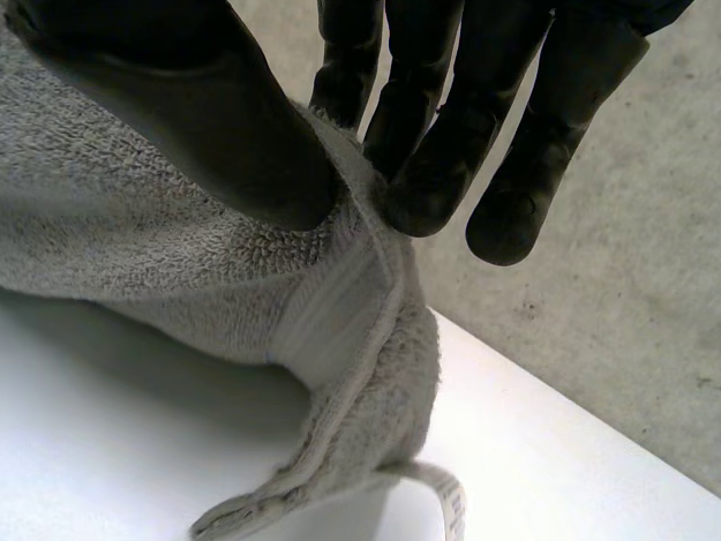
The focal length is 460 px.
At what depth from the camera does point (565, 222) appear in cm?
56.8

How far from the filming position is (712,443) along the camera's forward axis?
0.518m

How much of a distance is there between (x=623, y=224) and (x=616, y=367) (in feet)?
0.576

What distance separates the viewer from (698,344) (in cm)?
51.5

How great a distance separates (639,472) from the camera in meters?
0.500

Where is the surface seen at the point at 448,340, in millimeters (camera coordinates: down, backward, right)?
(92, -596, 115)

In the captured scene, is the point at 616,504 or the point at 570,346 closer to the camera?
the point at 616,504

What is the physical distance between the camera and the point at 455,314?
2.131ft

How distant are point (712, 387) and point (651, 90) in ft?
1.129

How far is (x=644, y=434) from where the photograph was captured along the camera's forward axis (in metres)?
0.549

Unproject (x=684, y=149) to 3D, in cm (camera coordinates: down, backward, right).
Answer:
(-13.5, -50.2, 36.2)

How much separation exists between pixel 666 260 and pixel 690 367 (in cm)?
12.7

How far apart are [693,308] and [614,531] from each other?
26.7 centimetres

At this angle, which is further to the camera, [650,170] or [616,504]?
[650,170]

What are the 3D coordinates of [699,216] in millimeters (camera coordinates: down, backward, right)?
(-60, -502, 378)

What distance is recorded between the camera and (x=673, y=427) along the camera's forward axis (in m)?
0.535

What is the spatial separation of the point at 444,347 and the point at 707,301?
29.9 cm

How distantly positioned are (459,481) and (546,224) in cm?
34.2

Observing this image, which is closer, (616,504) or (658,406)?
(616,504)

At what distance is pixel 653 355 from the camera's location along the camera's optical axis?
1.763 ft

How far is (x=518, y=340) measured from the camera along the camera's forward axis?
2.005ft
